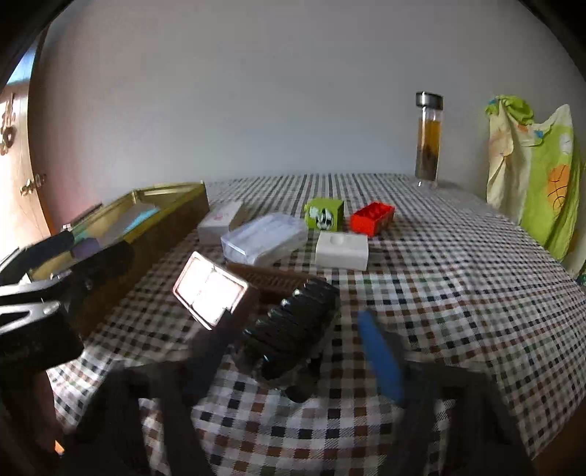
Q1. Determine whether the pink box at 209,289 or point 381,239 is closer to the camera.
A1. pink box at 209,289

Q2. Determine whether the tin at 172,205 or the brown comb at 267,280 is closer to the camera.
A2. brown comb

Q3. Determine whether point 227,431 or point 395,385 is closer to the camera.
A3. point 395,385

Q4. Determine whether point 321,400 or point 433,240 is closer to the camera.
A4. point 321,400

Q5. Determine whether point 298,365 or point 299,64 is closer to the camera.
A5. point 298,365

